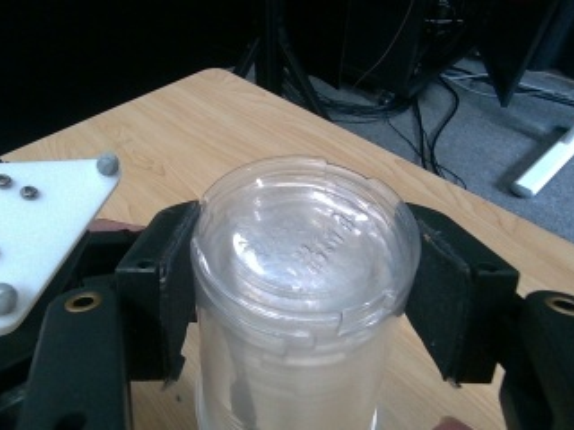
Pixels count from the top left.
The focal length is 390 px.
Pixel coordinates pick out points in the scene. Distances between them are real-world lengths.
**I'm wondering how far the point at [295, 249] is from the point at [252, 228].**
That's roughly 1.2cm.

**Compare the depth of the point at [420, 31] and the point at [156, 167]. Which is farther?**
I'd go with the point at [420, 31].

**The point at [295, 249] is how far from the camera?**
It's roughly 9.1cm from the lens.

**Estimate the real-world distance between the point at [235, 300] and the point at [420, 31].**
It's about 157.6cm.

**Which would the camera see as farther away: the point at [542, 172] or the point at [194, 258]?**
The point at [542, 172], it's more distant.

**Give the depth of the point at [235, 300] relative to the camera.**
8.0cm, roughly.

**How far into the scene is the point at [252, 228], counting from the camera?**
9.5cm, roughly.

